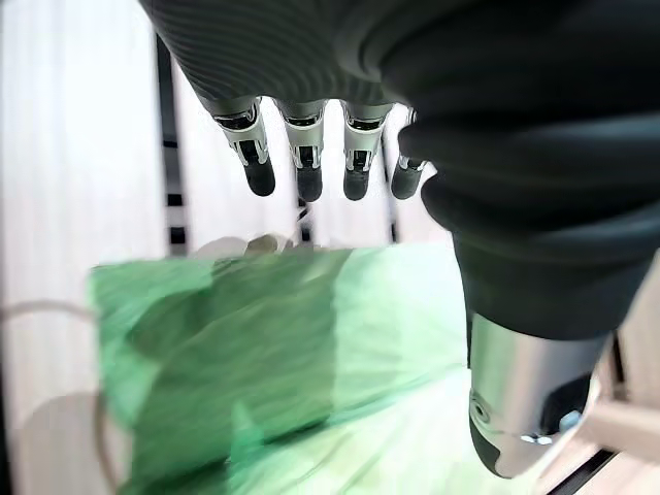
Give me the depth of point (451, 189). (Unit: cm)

6.5 cm

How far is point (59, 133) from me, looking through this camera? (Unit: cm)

16.1 cm

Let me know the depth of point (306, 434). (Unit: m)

0.202 m

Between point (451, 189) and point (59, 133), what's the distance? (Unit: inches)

7.7 in

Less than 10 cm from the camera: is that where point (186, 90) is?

no

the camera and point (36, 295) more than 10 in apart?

no

